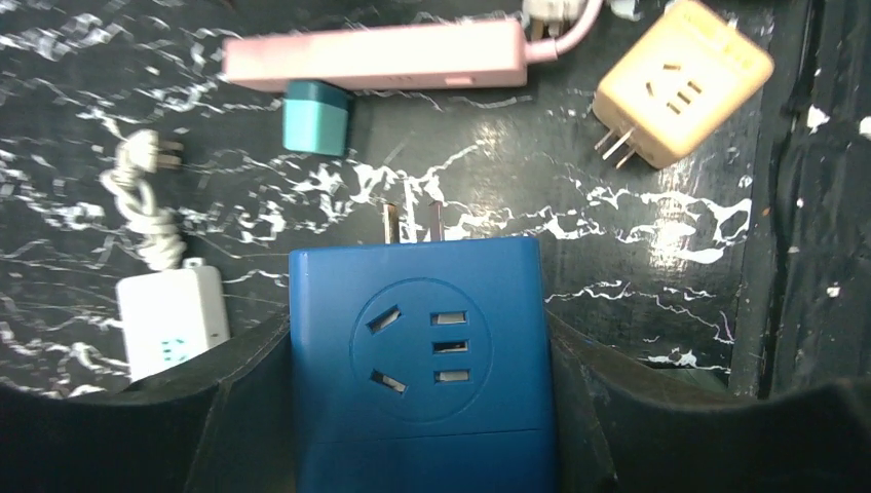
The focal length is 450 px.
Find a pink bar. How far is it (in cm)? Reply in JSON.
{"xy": [433, 55], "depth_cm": 25.3}
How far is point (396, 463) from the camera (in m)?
0.10
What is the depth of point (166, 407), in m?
0.07
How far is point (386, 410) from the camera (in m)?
0.10
